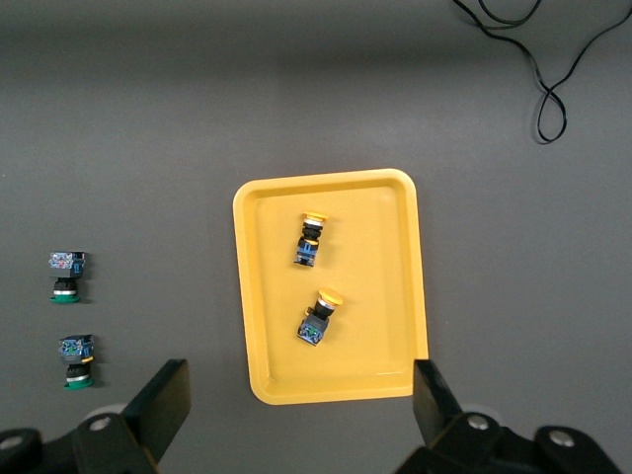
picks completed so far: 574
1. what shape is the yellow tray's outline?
It's a rectangle with rounded corners.
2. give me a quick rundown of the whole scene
A yellow tray sits on a grey surface with two small yellow-capped parts inside it. Two similar parts with green caps lie outside the tray on the left. A black cable is at the top right, and dark gripper fingers show at the bottom edge.
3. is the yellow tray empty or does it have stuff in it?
Has stuff in it
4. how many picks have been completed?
574 picks have been completed so far.
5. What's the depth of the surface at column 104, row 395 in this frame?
about 24.0 in
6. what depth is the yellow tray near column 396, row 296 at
about 22.9 in
